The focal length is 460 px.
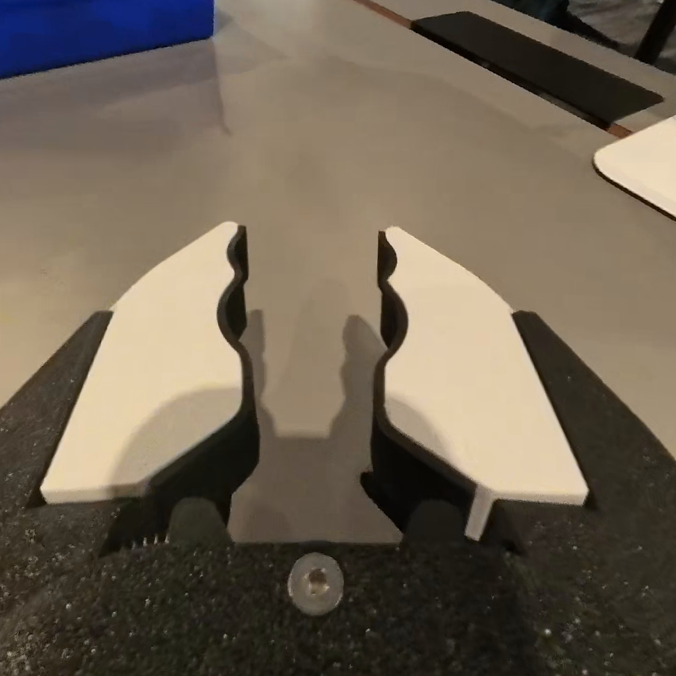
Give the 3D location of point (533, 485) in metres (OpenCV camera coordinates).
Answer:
(0.026, 0.019, 0.067)

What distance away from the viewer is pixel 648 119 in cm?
38.6

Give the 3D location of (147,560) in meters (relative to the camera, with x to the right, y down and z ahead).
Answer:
(-0.021, 0.023, 0.054)

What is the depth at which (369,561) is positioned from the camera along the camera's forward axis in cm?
5.5

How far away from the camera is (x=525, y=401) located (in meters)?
0.078

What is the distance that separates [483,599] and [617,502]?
0.025 metres

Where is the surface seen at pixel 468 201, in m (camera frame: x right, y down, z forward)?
(0.084, -0.090, 0.292)

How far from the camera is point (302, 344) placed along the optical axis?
216mm

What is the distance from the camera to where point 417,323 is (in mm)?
91

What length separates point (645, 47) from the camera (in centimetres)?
158.9

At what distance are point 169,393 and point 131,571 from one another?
0.093ft

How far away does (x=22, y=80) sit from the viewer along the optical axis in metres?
0.330

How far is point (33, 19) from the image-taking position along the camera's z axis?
30.7 centimetres

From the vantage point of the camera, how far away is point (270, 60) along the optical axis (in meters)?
0.391
